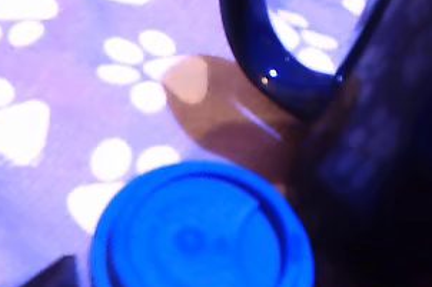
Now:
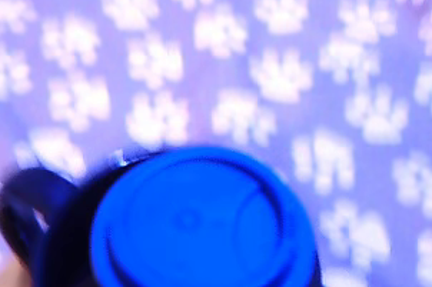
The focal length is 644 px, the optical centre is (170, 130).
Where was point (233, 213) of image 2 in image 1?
moved
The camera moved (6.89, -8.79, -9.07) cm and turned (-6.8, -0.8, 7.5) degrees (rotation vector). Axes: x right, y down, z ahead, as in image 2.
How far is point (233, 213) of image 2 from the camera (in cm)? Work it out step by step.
Match in image 1: it moved, so can't triangulate
Estimated depth ≈ 10.2 cm
